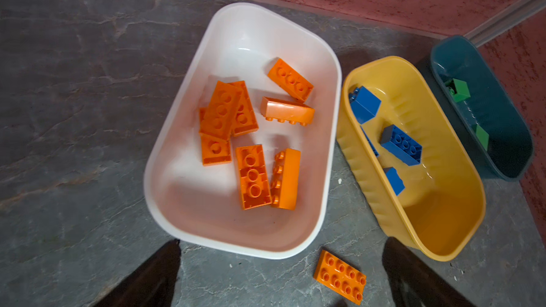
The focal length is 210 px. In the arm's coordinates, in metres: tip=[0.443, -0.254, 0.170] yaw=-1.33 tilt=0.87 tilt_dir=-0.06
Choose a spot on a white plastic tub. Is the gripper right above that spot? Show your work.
White plastic tub: pixel (187, 204)
Where the gripper would land: (234, 230)
Error right in the picture ≈ -0.052 m
Error up in the picture ≈ 0.025 m
Picture right, in the arm's axes = (cos(yaw), sin(yaw)) = (cos(-1.33), sin(-1.33)) = (0.238, -0.971)
Picture up, in the arm's axes = (-sin(yaw), cos(yaw)) = (0.971, 0.238)
Move = error right · picture right + error up · picture up = -0.052 · (0.238, -0.971) + 0.025 · (0.971, 0.238) = (0.012, 0.056) m
Target = tip + move = (0.443, -0.254) + (0.012, 0.056) = (0.455, -0.198) m
Length of the move = √(0.012² + 0.056²) = 0.057 m
Lined up (within 0.02 m)? 0.057 ≥ 0.02, so no
